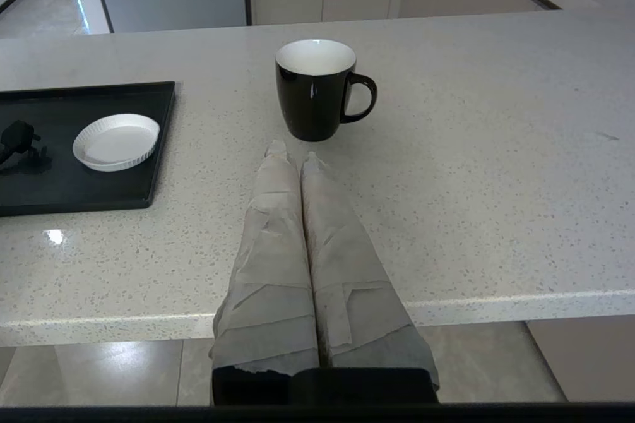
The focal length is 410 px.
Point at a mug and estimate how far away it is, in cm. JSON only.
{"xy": [318, 89], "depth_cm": 42.5}
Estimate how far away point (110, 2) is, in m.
1.57
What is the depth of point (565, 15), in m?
0.72
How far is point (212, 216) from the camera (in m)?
0.40
